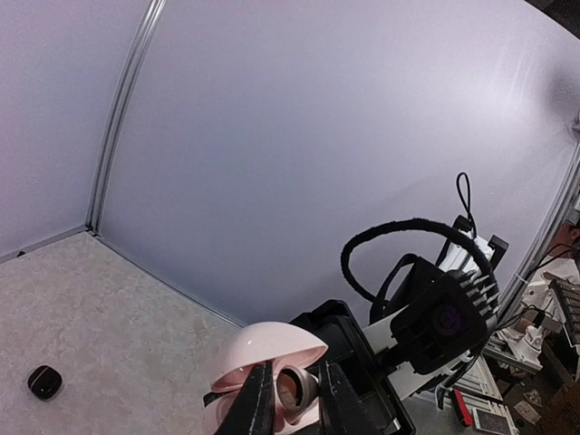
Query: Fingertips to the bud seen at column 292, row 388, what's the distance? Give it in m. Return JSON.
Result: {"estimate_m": 0.015}
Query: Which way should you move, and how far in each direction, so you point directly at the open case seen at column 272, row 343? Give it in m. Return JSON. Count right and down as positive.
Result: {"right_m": -0.007, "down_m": -0.007}
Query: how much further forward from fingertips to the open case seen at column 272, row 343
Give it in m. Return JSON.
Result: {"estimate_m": 0.009}
